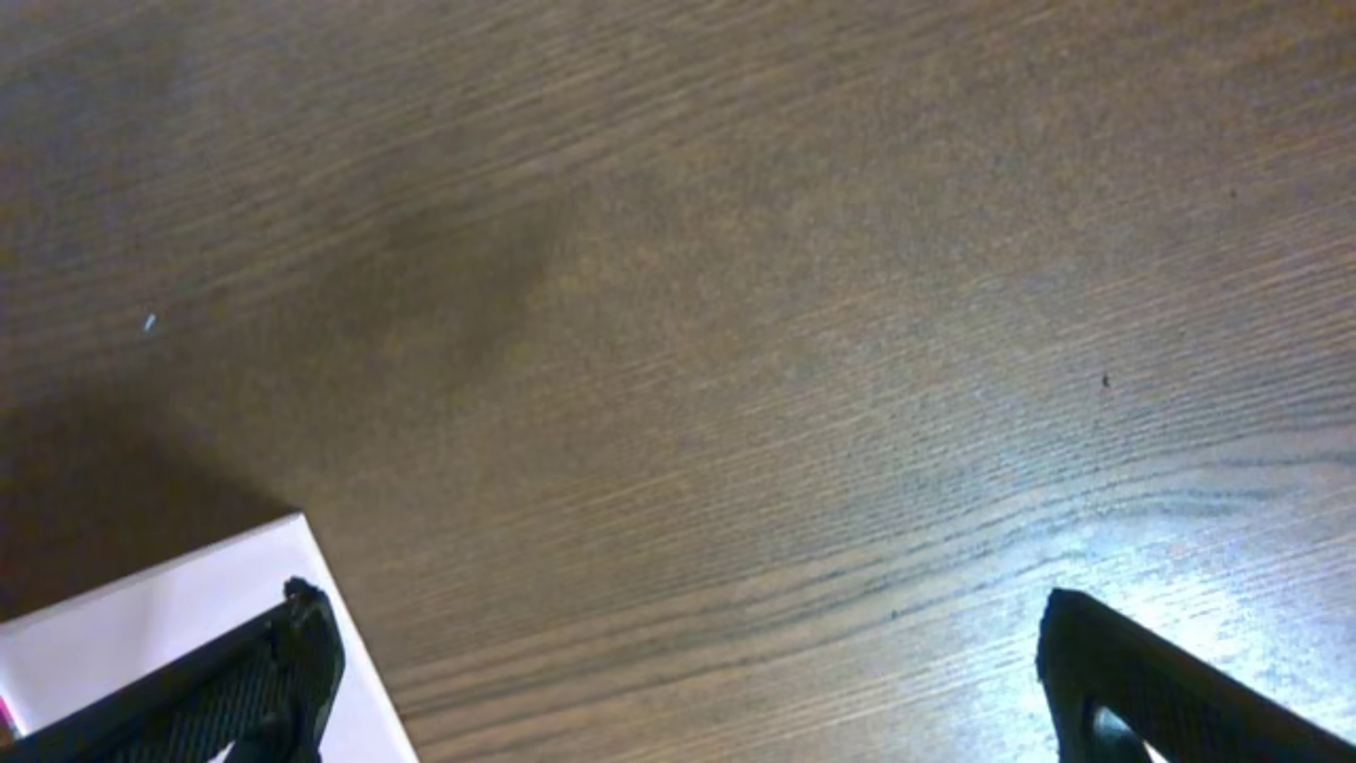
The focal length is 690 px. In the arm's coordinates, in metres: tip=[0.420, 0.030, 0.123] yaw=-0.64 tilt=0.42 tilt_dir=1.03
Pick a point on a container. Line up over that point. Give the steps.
Container: at (170, 615)
Spot straight below the gripper: (690, 479)
Gap right in the picture ~ -0.174 m
Gap up in the picture ~ -0.047 m
Picture right, in the arm's axes = (cos(yaw), sin(yaw)) = (cos(-0.64), sin(-0.64)) = (0.802, -0.597)
Picture up, in the arm's axes = (-sin(yaw), cos(yaw)) = (0.597, 0.802)
Move = gap right * picture right + gap up * picture up = -0.174 * (0.802, -0.597) + (-0.047) * (0.597, 0.802) = (-0.168, 0.066) m
New position = tip + move = (0.420, 0.030) + (-0.168, 0.066) = (0.252, 0.096) m
Distance to move = sqrt((-0.168)**2 + 0.066**2) = 0.180 m
Lined up before moving (within 0.02 m)? 0.180 >= 0.02, so no
